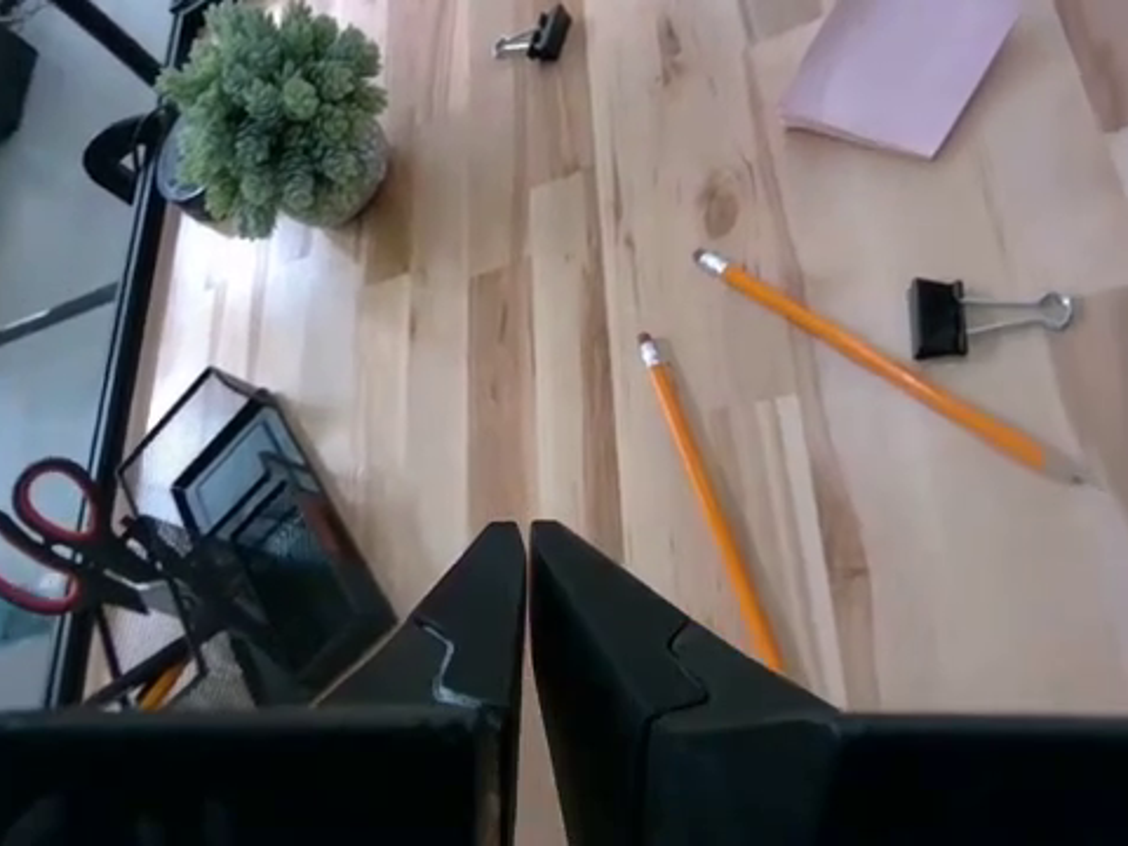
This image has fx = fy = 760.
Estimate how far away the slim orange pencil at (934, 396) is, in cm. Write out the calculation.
Actual size ≈ 18.8 cm
Opposite edges: (695, 258), (1079, 480)
Size in pixels = sqrt((1079 - 695)^2 + (480 - 258)^2) = 444 px
Depth = focal length * actual size / size in pixels = 760 * 18.8 / 444 = 32.2 cm
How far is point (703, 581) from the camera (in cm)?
34.2
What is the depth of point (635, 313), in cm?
40.2
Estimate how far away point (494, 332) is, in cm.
44.8
